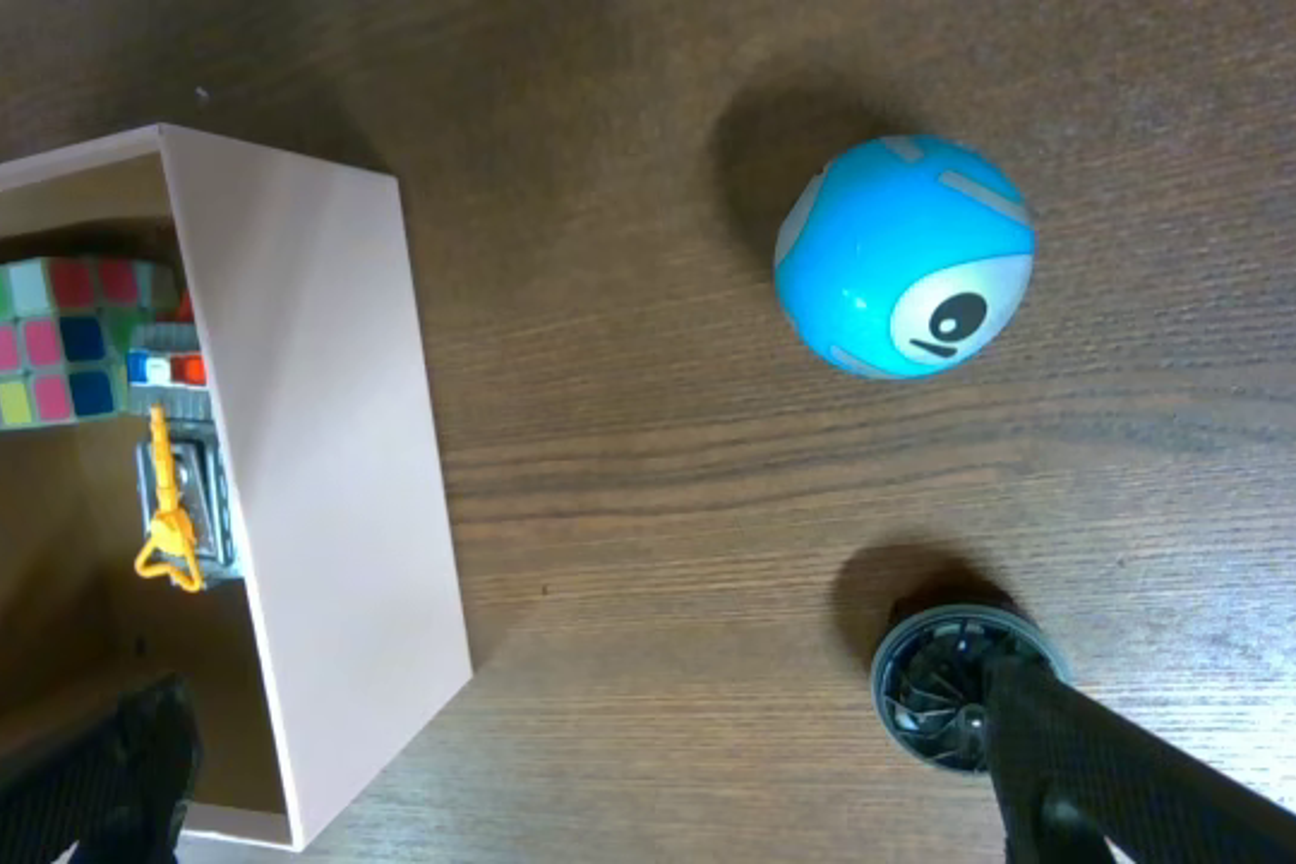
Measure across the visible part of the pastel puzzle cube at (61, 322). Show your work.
Physical size ≈ 5.5 cm
Endpoints: (52, 258), (75, 420)
Size in pixels = √((75 - 52)² + (420 - 258)²) = 164 px
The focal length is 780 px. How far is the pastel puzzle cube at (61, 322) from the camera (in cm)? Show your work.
Depth = focal length · physical size / size in pixels = 780 · 5.5 / 164 = 26.2 cm
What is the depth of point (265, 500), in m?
0.201
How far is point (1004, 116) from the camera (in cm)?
21.1
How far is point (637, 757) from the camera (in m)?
0.282
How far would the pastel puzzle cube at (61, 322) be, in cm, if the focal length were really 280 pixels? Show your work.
Depth = focal length · physical size / size in pixels = 280 · 5.5 / 164 = 9.4 cm
